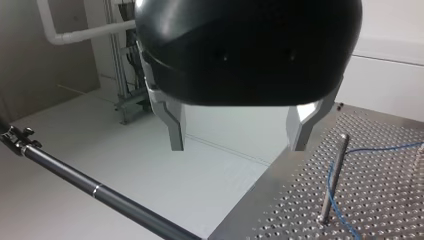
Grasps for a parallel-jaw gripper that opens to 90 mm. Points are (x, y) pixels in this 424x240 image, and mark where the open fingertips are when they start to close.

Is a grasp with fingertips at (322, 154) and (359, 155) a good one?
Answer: Yes

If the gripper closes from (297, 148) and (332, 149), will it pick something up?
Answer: No

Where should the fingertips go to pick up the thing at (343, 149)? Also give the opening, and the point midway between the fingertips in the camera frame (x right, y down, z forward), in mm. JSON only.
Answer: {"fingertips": [[332, 158], [354, 157]], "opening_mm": 31, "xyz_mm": [174, 38, 415]}

